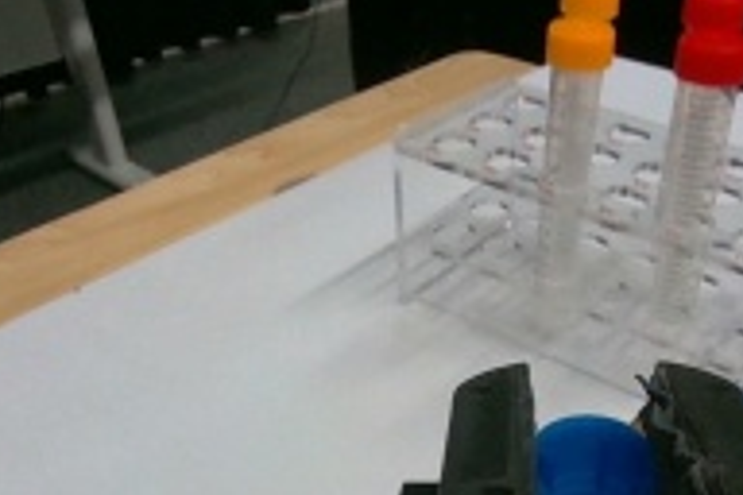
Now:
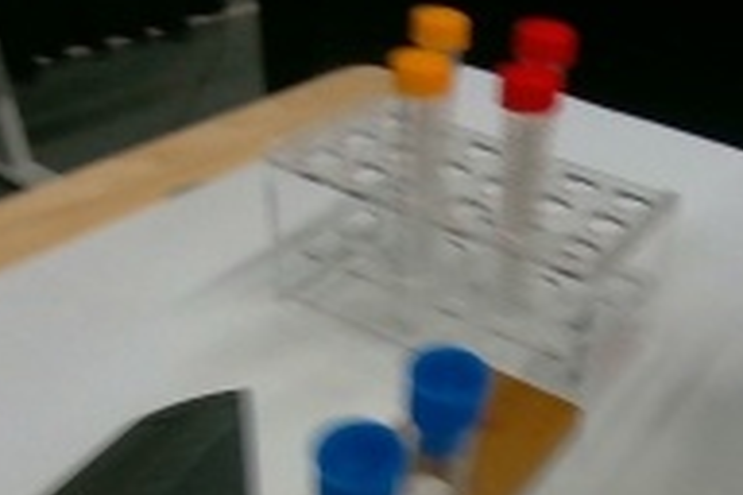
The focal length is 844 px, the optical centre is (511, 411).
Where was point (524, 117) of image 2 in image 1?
[702, 90]
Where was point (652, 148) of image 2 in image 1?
out of view
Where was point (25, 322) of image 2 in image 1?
[136, 327]
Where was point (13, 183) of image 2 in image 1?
[112, 183]
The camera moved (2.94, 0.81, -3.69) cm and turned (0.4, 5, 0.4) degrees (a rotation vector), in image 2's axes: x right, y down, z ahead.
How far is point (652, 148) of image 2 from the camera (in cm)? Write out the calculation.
In image 1: out of view, so can't triangulate
Depth ≈ 55.6 cm
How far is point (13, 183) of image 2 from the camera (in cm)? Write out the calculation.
In image 1: (112, 183)
Lens distortion: small
With the camera's turn undone = (112, 183) rotated by (-0.4, -5, -0.4) degrees = (17, 182)
Parallax in x = 17 − 13 = 4 px, too small to triangulate
Depth ≈ 169.8 cm
